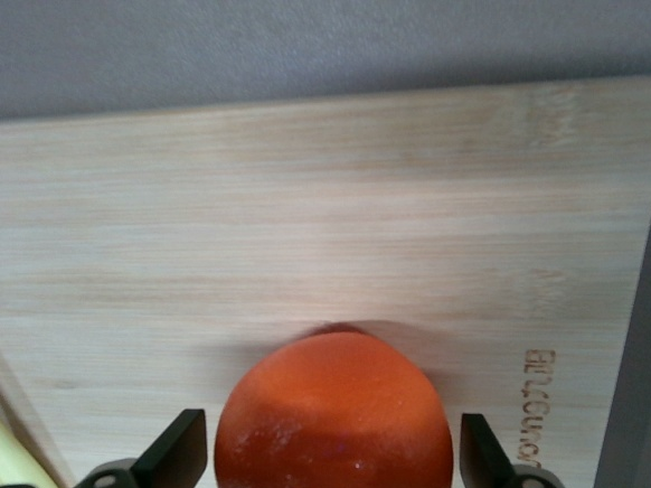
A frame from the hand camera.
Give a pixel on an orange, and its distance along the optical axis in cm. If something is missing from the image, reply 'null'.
(x=333, y=430), 12 cm
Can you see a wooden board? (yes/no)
Yes.
